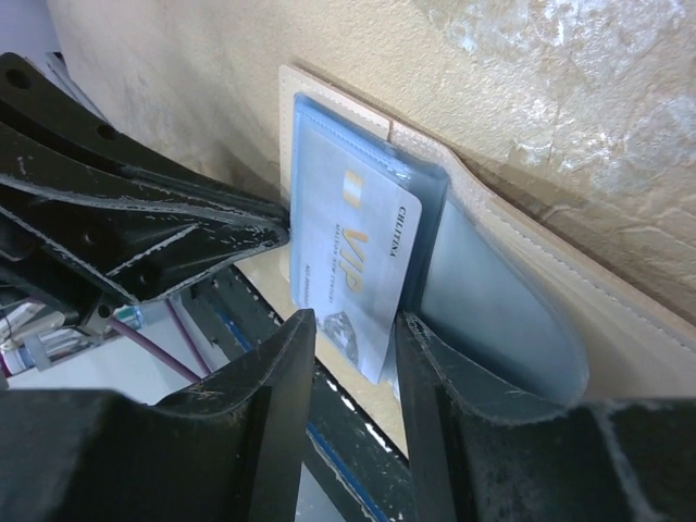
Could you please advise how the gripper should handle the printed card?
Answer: Hold it gently by its edges and slide it without bending it.
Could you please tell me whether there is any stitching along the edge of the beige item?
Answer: Yes, a line of stitching runs along its edge.
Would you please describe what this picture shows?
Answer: A wrist or gripper camera looks down past dark gripper fingers at a pale silver card in the clear pocket of an open beige holder, with another black mechanical part reaching in from the left.
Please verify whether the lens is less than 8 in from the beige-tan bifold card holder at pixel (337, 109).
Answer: Yep
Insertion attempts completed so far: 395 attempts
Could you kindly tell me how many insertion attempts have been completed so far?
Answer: 395 attempts
